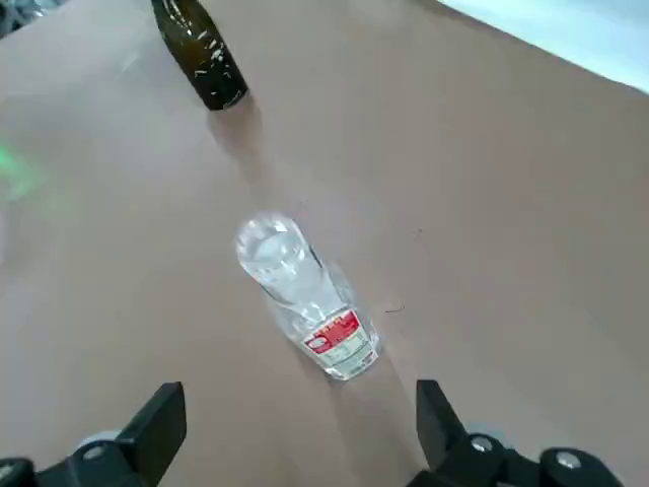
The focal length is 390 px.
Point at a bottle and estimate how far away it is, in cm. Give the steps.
Pixel: (193, 38)
Opposite edges: (177, 61), (220, 36)
Span in pixels = √((220 − 177)² + (61 − 36)²) = 50 px
Physical span ≈ 8.0 cm
Depth = focal length × physical span / span in pixels = 390 × 8.0 / 50 = 62.4 cm
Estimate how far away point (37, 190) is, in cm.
73.8
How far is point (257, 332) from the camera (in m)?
0.42
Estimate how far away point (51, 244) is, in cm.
63.0
